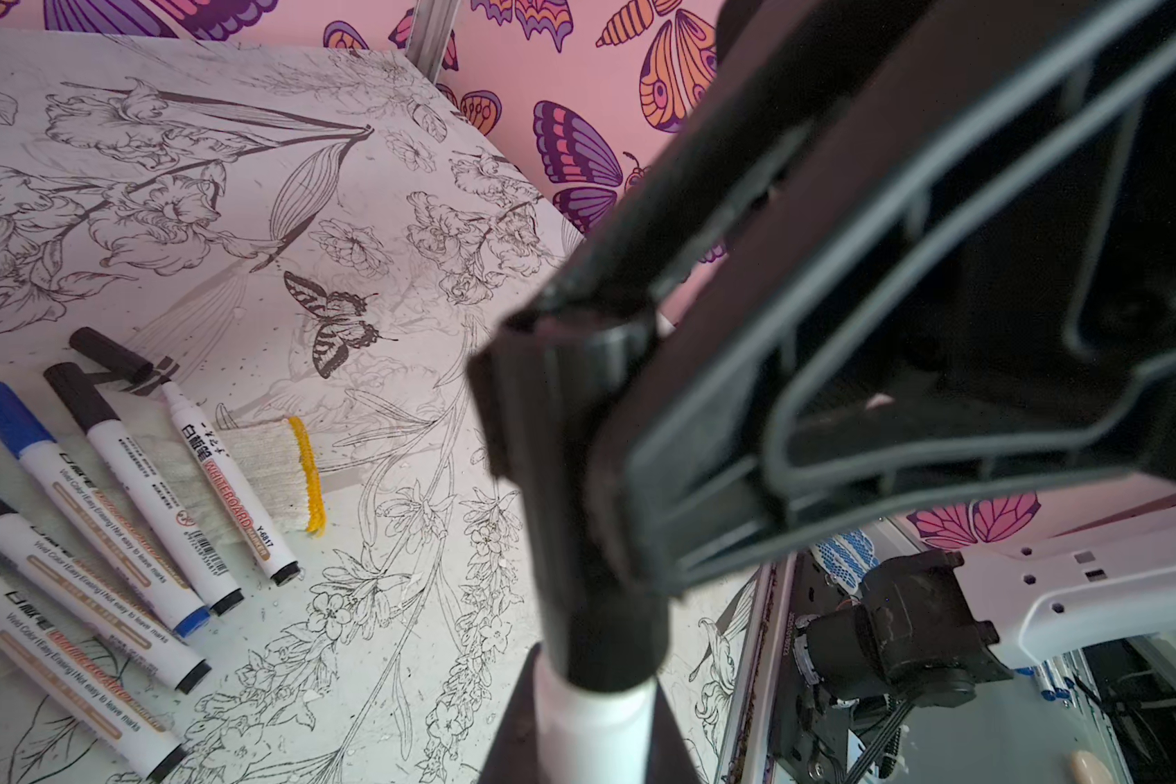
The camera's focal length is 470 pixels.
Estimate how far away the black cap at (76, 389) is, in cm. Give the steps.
Physical size: about 3.3 cm
Endpoints: (58, 364), (100, 423)
Apparent size = sqrt((100 - 58)^2 + (423 - 364)^2) = 72 px
Depth = focal length * physical size / apparent size = 470 * 3.3 / 72 = 21.5 cm
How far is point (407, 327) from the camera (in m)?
0.38
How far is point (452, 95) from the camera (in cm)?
66.2
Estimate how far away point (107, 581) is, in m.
0.21
